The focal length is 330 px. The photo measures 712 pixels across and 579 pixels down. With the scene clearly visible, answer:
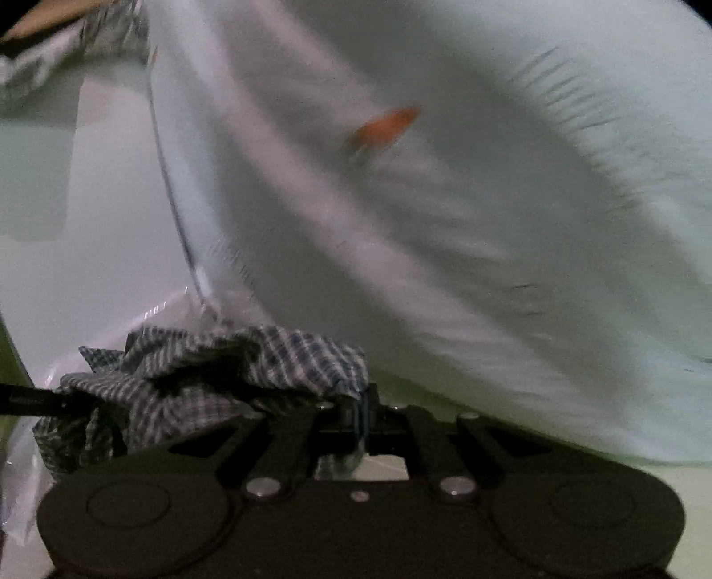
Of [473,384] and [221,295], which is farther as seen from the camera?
[221,295]

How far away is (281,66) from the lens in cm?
25.6

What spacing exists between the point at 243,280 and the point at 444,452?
47.3 cm

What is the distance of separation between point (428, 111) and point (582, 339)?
24.2cm

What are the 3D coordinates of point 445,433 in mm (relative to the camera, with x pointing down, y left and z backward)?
(33, -22, -85)

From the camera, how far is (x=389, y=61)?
0.214 m

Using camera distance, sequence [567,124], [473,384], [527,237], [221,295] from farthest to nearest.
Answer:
[221,295]
[473,384]
[527,237]
[567,124]

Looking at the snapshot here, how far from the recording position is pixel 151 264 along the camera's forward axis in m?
0.531

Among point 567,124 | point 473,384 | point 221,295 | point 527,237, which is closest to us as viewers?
point 567,124

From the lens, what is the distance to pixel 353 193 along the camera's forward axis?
0.293 metres

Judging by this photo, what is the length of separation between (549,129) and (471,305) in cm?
17.3

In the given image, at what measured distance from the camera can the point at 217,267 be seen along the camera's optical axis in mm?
504

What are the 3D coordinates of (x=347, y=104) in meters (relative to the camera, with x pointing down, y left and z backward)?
(-0.187, 0.017, -0.252)

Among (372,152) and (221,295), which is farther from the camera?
(221,295)

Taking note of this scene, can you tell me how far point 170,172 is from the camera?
1.527ft

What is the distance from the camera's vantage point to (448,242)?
0.277 metres

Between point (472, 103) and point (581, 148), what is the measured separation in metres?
0.087

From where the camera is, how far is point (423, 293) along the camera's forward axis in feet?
1.034

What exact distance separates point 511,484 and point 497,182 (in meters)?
0.231

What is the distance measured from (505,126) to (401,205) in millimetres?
116

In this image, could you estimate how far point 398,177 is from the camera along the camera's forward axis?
0.876ft

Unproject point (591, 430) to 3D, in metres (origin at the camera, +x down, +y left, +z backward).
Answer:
(0.134, -0.261, -0.301)

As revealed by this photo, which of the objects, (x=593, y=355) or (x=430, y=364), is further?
(x=430, y=364)
